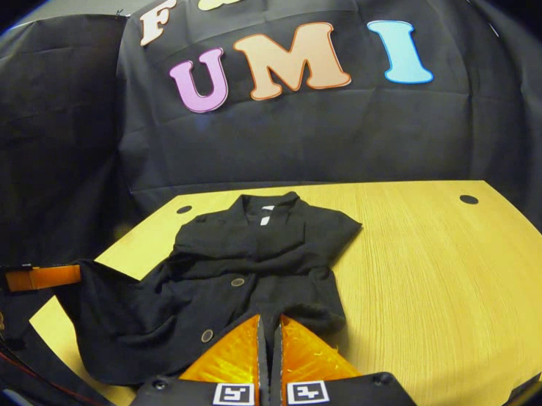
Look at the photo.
Input: Which is further off, the spot at pixel (339, 103) or the spot at pixel (387, 345)?
Output: The spot at pixel (339, 103) is the more distant one.
Input: If I'm looking through this camera, how far away is the spot at pixel (145, 102)?
Output: Approximately 39.0in.
Input: The spot at pixel (387, 345) and the spot at pixel (133, 230): distance?
Output: Roughly 30.1in in a straight line.
Input: Who is nearer to the camera, the spot at pixel (235, 341) or the spot at pixel (133, 230)?
Output: The spot at pixel (235, 341) is the nearer one.
Input: Does the spot at pixel (170, 349) sit beyond the 4in mark from the camera?
Output: yes
Input: The spot at pixel (145, 102) to the spot at pixel (170, 349), how far?
Output: About 47.2in, straight-line.
Input: Any idea how far the spot at pixel (339, 103) is from the spot at pixel (316, 89)?
Output: They're about 3.7in apart.
Input: Estimate the camera's range to the spot at pixel (316, 89).
Output: It's roughly 29.0in from the lens.
